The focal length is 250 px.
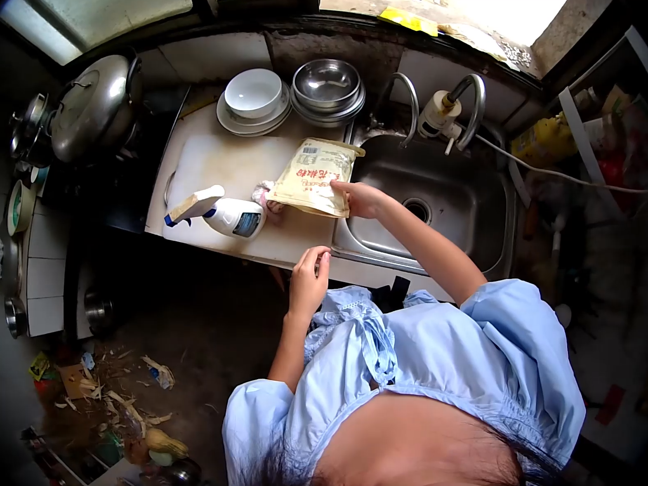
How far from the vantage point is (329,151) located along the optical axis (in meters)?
0.522

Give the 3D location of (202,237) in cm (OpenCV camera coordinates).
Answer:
(-29.6, -1.3, 57.1)

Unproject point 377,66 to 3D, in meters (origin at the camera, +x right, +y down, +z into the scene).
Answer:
(0.133, -0.423, 0.495)

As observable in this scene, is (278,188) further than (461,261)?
Yes

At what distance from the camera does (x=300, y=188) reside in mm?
484

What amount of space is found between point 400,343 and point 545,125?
0.614m

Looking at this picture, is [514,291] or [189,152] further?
[189,152]

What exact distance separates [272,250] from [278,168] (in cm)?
19.2

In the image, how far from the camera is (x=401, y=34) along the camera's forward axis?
378 mm

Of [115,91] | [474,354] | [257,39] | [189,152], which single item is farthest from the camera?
[189,152]

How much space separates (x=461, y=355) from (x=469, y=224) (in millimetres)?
680

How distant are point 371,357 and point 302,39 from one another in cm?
62.2

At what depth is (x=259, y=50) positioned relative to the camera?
470mm

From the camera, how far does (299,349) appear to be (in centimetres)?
37.2

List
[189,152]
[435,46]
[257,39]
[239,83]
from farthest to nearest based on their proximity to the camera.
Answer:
[189,152] > [239,83] > [257,39] > [435,46]

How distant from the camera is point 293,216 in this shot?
573mm

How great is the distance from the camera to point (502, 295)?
21.6 cm

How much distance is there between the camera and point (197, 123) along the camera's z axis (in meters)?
0.608

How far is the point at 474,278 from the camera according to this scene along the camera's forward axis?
0.329 metres

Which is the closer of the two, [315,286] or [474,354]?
[474,354]

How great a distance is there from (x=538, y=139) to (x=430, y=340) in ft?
1.950

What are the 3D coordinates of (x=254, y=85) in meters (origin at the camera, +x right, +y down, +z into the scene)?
(-0.170, -0.393, 0.529)

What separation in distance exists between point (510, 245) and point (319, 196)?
1.779 ft
